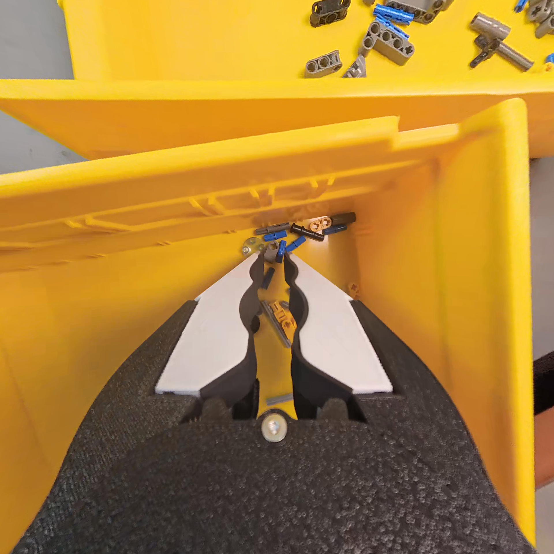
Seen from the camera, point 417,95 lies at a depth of 0.063 metres.
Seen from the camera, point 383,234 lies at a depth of 0.132 metres.
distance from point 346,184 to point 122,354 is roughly 0.186 metres
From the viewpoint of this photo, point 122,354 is 0.169 metres away.
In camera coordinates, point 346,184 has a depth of 0.103 metres.
